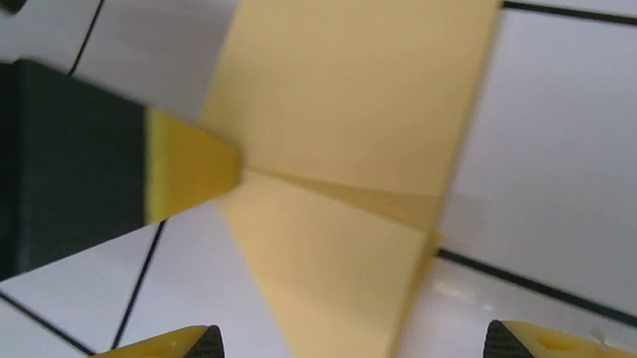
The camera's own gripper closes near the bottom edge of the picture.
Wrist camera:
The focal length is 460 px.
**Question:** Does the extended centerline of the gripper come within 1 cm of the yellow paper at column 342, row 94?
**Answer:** no

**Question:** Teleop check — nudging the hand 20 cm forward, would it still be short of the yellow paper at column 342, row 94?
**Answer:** no

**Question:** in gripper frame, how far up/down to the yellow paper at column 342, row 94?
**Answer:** up: 2.1 cm

